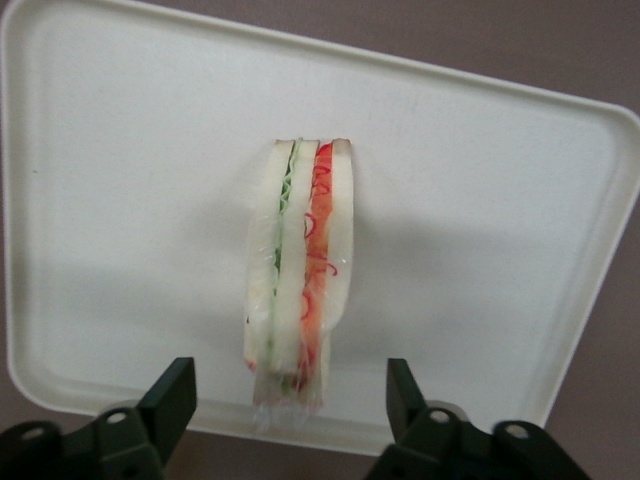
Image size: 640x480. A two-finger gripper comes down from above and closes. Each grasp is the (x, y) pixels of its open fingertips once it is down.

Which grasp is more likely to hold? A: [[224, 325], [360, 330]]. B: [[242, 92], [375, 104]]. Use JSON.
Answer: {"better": "A", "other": "misses"}

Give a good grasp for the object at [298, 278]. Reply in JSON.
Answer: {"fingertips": [[225, 254], [371, 263]]}

